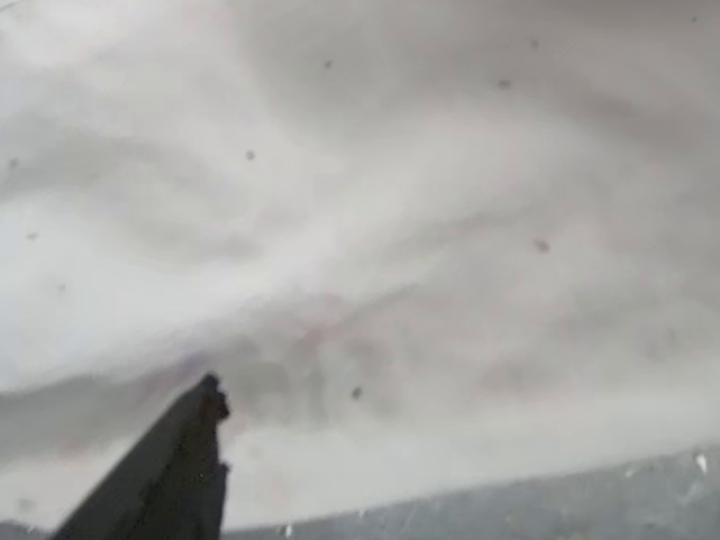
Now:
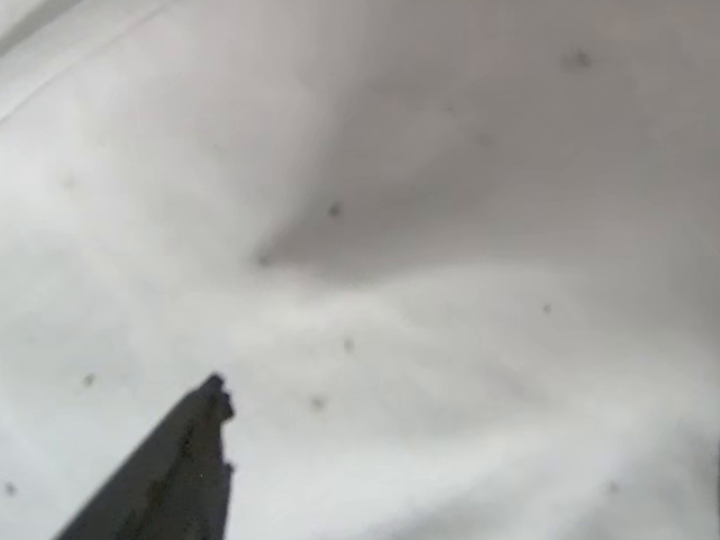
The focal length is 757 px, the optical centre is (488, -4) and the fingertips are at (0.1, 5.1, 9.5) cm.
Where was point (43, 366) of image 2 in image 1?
[291, 54]
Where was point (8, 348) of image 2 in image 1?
[264, 41]
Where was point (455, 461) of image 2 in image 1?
[608, 138]
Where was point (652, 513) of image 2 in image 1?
out of view
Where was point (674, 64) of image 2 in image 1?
out of view
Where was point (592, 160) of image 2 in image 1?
out of view
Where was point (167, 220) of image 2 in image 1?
out of view
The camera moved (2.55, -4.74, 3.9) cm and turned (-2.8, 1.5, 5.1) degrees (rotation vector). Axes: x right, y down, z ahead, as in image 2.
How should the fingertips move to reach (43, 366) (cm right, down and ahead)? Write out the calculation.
Match in image 1: (291, 54)
Lens distortion: small
Without the rotation = (291, 54) rotated by (2.8, -1.5, -5.1) degrees = (275, 35)
Parallax in y = 35 - 366 = -331 px
Pixels from centre = 35 - (-4) = 39 px
Depth = (focal length · move down - pixels from centre · move ahead) / parallax = (757 · (-4.74) - 39 · 3.9) / (-331) = (-3588.18 - 152.1) / (-331) = -3740.28 / (-331) = 11.3 cm
Right of the camera ≈ -6.6 cm
Down from the camera ≈ 5.2 cm
From the fingertips = (right, down, depth) - fingertips = (-6.6, 5.2, 11.3) - (0.1, 5.1, 9.5) = (-6.7, 0.1, 1.8) cm
Would the fingertips close on that exact spot? no
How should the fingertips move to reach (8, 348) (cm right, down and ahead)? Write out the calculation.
Match in image 1: (264, 41)
Lens distortion: small
Without the rotation = (264, 41) rotated by (2.8, -1.5, -5.1) degrees = (246, 25)
Parallax in y = 25 - 348 = -323 px
Pixels from centre = 25 - (-4) = 29 px
Depth = (focal length · move down - pixels from centre · move ahead) / parallax = (757 · (-4.74) - 29 · 3.9) / (-323) = (-3588.18 - 113.1) / (-323) = -3701.28 / (-323) = 11.5 cm
Right of the camera ≈ -7.3 cm
Down from the camera ≈ 5.0 cm
From the fingertips = (right, down, depth) - fingertips = (-7.3, 5.0, 11.5) - (0.1, 5.1, 9.5) = (-7.4, -0.1, 2.0) cm
Would the fingertips close on that exact spot? no
